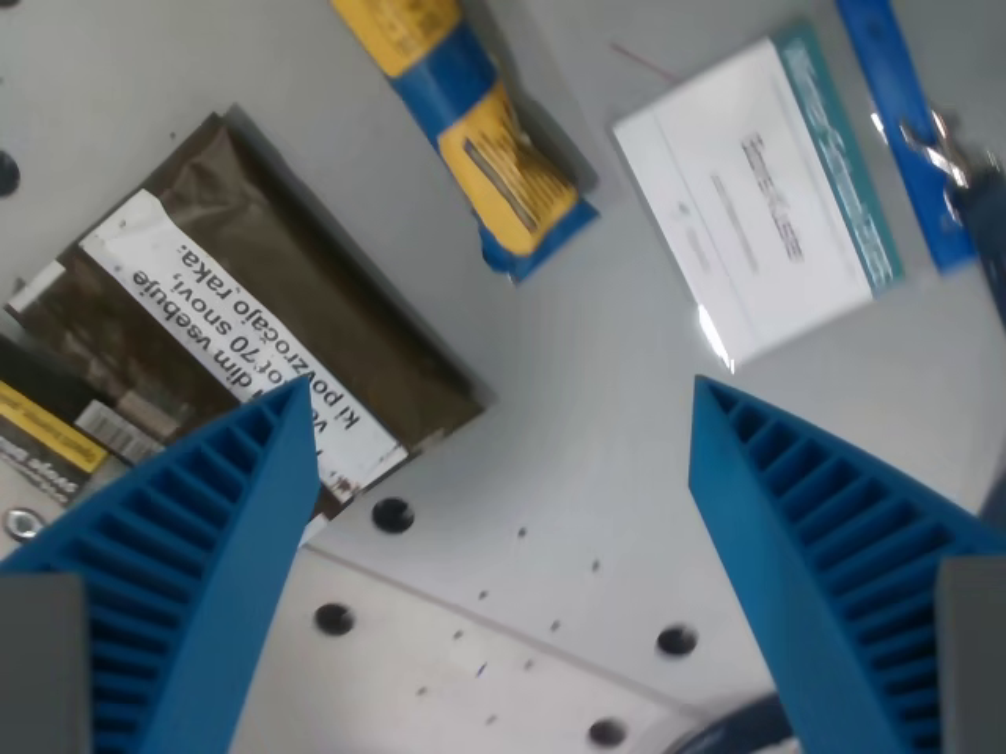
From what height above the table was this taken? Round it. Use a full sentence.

The lens's height over the table is 34 cm.

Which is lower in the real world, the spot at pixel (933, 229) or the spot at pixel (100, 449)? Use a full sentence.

Of the spot at pixel (933, 229) and the spot at pixel (100, 449), the spot at pixel (933, 229) is lower.

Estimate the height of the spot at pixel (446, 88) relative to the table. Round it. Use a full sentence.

Measured up from the table, the spot at pixel (446, 88) is at 3 cm.

